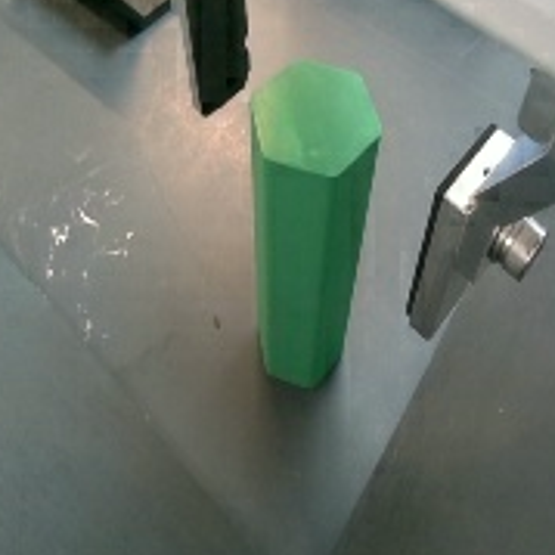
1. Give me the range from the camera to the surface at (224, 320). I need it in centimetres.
23.0 cm
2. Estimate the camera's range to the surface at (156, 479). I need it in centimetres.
17.6 cm
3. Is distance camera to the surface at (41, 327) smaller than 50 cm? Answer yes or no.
Yes
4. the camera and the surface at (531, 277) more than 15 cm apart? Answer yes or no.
Yes
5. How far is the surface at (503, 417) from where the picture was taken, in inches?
6.4 in
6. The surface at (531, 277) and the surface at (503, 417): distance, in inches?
2.4 in
